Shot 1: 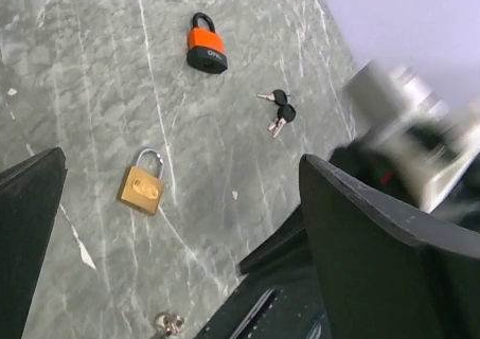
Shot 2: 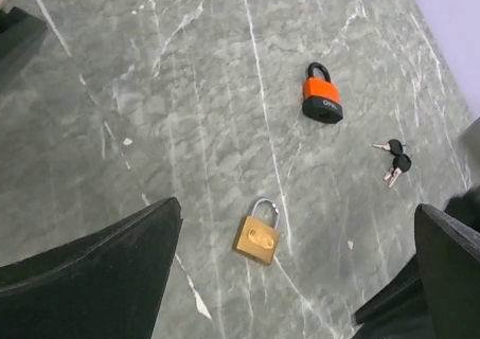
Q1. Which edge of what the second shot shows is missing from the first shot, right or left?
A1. Left.

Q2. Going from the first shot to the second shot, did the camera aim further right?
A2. No.

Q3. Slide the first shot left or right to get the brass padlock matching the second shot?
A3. Right.

